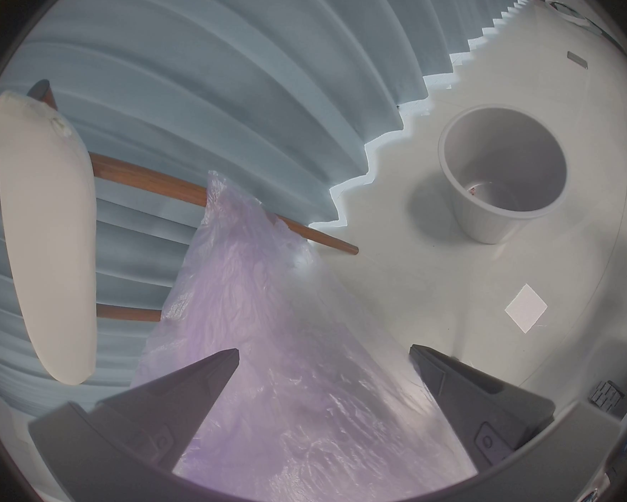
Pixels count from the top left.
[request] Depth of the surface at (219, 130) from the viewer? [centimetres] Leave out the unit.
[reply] 31.8
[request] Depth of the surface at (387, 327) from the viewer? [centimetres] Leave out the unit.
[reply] 45.5
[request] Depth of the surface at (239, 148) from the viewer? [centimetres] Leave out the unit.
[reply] 35.2
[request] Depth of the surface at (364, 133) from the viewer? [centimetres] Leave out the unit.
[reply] 57.5
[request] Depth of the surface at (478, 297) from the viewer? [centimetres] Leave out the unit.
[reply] 32.7
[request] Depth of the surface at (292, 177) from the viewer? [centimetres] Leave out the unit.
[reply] 47.3
